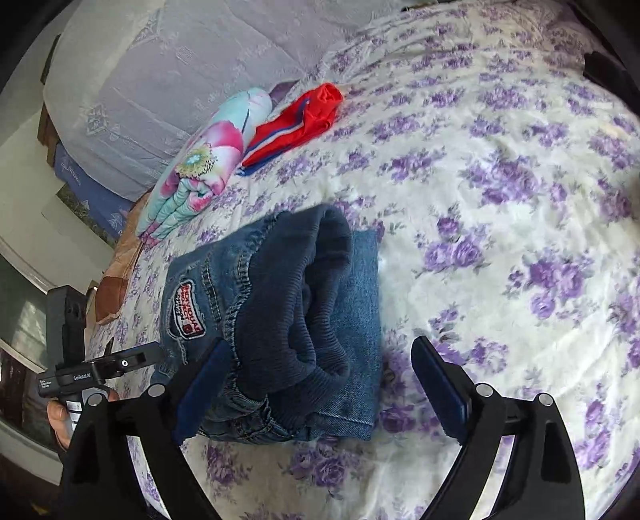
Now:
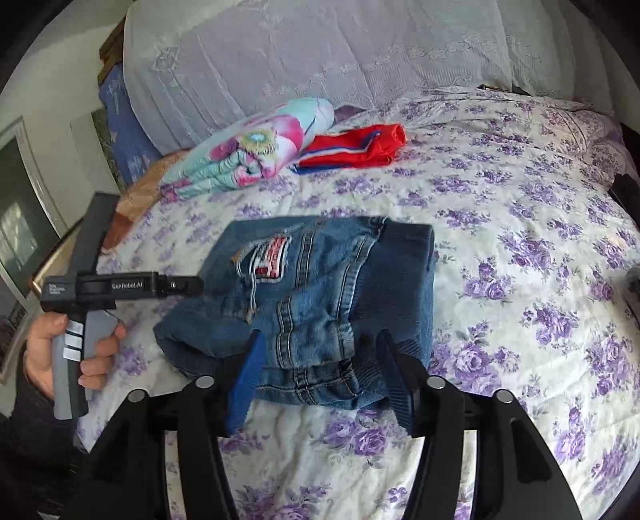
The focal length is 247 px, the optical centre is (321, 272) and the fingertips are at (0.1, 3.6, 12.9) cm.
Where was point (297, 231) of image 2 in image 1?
[195, 270]
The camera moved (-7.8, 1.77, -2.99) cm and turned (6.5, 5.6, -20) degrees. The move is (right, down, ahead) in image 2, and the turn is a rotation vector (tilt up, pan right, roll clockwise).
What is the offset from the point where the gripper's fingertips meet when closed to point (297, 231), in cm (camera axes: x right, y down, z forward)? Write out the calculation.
Match in image 1: (195, 270)
Lens distortion: small
Without the rotation = (195, 270) rotated by (-6.5, -5.6, 20) degrees = (168, 249)
Disparity in x = 168 - 297 = -129 px
Pixels from centre = 168 - 321 = -153 px
Depth = (focal length * move right - pixels from centre * move ahead) / disparity = (247 * (-7.8) - (-153) * (-2.99)) / (-129) = (-1926.6 - 457.47) / (-129) = -2384.07 / (-129) = 18.5 cm
Right of the camera: about -1.9 cm
Down from the camera: about -3.2 cm
From the fingertips = (right, down, depth) - fingertips = (-1.9, -3.2, 18.5) - (0.1, 3.6, 12.9) = (-2.0, -6.8, 5.6) cm
Between the fingers? no
